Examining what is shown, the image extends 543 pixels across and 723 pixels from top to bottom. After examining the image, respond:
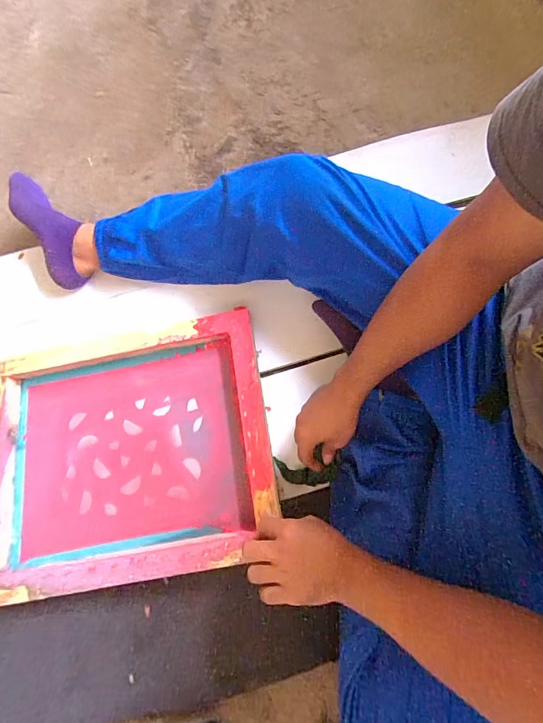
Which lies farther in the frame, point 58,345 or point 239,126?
point 239,126

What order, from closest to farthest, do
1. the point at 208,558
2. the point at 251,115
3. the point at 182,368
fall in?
the point at 208,558
the point at 182,368
the point at 251,115

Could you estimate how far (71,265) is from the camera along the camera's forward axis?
0.67 m

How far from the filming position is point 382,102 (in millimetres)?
729

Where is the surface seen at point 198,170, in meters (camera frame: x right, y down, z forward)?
(-0.156, -0.411, 0.740)

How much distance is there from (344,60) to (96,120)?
0.57 m

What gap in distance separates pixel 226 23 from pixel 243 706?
1.28m

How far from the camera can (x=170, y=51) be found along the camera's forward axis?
791 millimetres

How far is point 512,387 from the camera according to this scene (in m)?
0.41

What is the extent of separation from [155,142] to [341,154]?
1.352 feet

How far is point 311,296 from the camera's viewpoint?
2.175 feet

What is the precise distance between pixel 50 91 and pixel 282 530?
1039mm

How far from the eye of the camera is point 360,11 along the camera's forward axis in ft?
2.54

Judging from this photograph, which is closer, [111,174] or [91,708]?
[91,708]

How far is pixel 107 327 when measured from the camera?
681mm

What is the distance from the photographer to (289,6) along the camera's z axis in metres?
0.77

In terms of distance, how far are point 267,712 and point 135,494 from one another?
343mm

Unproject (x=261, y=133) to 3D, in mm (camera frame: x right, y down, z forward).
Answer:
(-22, -502, 744)

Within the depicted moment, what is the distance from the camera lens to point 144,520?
2.089ft

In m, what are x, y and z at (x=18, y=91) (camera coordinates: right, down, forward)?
(-0.600, -0.645, 0.804)

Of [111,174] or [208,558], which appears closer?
[208,558]

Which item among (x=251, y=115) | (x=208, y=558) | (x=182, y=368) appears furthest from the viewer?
(x=251, y=115)

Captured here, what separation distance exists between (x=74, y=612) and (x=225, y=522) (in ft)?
0.86
